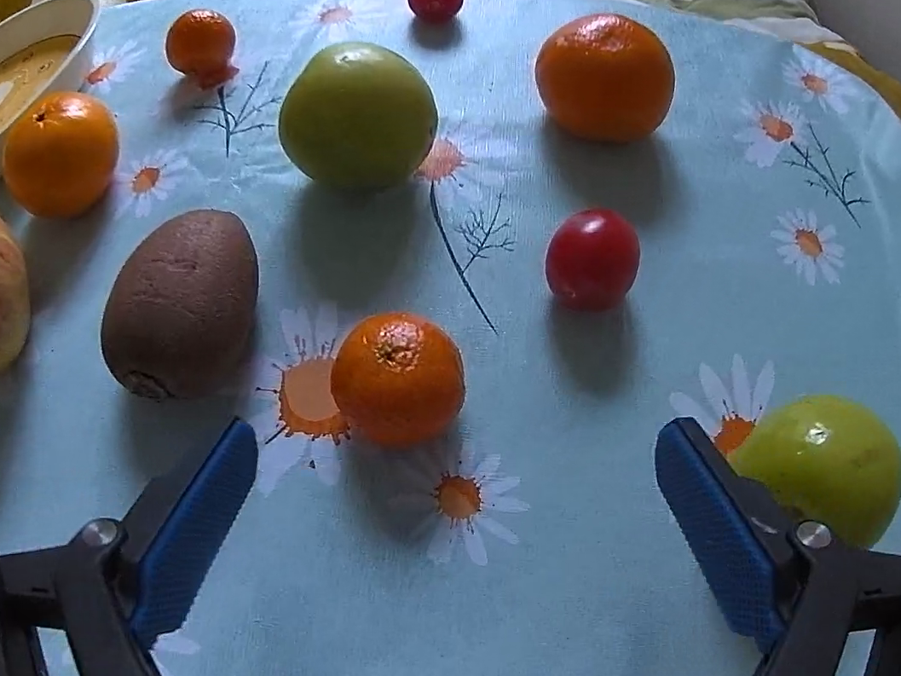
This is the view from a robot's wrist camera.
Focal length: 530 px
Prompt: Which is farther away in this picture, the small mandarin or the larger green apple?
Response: The larger green apple.

